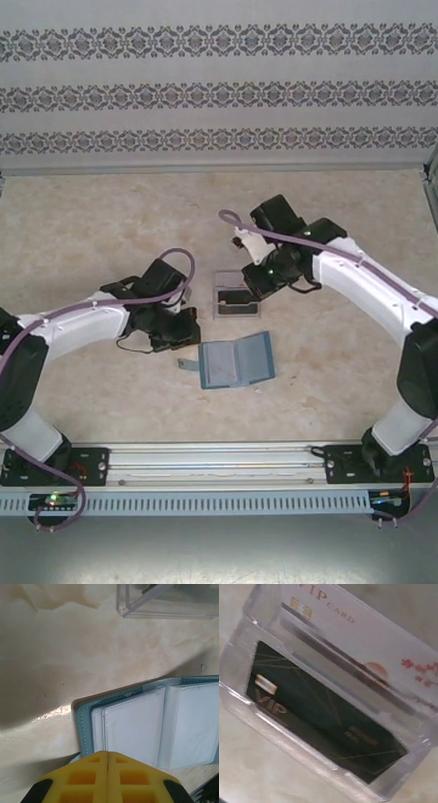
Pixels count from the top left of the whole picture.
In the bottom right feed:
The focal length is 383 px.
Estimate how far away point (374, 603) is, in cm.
21.5
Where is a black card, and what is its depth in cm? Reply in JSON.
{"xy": [327, 717], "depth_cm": 18.6}
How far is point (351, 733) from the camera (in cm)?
18.6
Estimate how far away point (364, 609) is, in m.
0.15
